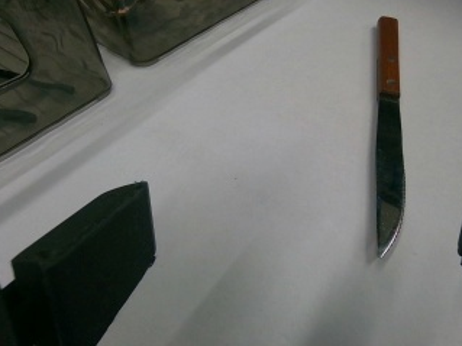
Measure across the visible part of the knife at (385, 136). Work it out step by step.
True span: about 1.4 cm
Edge pixels: (377, 136), (401, 136)
Span in the image = 401 - 377 = 24 px
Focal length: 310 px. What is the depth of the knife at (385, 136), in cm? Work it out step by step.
Depth = focal length * true span / span in the image = 310 * 1.4 / 24 = 18.1 cm
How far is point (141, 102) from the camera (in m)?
0.181
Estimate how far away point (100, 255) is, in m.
0.067
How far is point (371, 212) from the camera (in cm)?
14.7
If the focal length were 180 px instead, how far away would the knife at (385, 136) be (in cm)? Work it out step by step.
Depth = focal length * true span / span in the image = 180 * 1.4 / 24 = 10.5 cm
